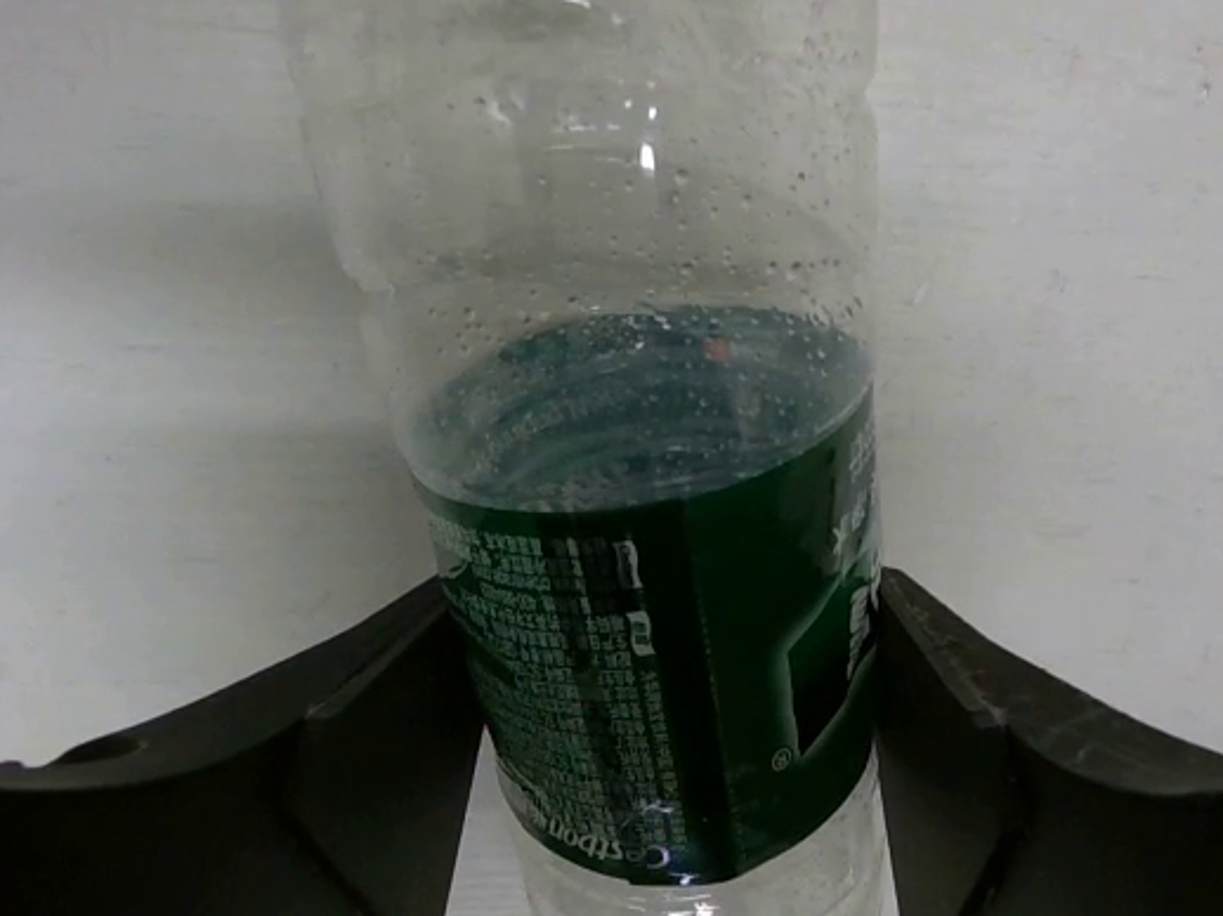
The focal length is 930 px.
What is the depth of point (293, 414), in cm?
15.0
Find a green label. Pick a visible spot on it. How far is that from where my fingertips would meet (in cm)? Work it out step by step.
Where the fingertips would meet: at (678, 585), depth ≈ 14.9 cm
Green label: at (674, 650), depth ≈ 10.6 cm
Ahead = object depth - fingertip depth = 10.6 - 14.9 = -4.3 cm
Right of the fingertips ≈ 0.1 cm
Down from the fingertips ≈ 0.3 cm
Straight-line distance = √(ahead² + right² + down²) = √((-4.3)² + 0.1² + 0.3²) = 4.3 cm
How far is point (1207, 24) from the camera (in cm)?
14.6
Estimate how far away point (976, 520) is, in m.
0.180
